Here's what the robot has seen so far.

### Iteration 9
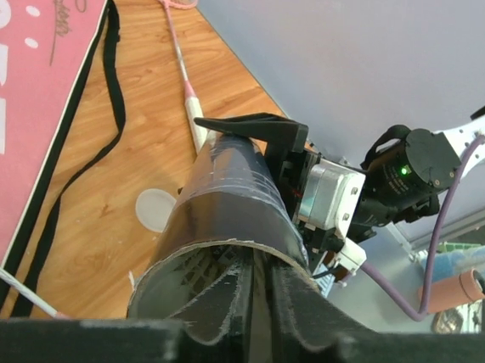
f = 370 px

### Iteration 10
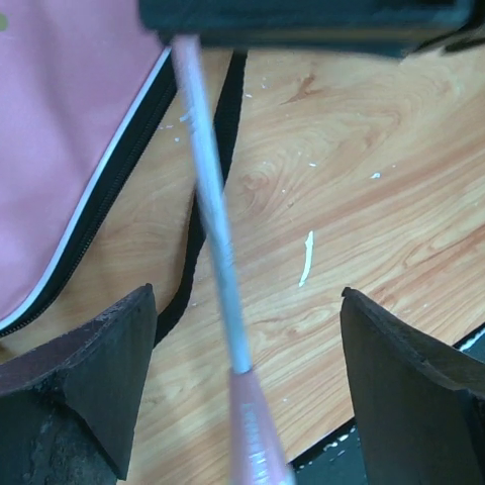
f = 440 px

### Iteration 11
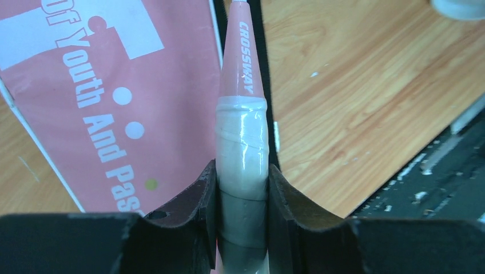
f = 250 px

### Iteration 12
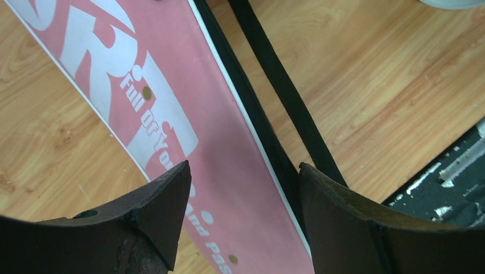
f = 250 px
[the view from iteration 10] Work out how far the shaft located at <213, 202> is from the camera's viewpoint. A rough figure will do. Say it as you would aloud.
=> thirteen centimetres
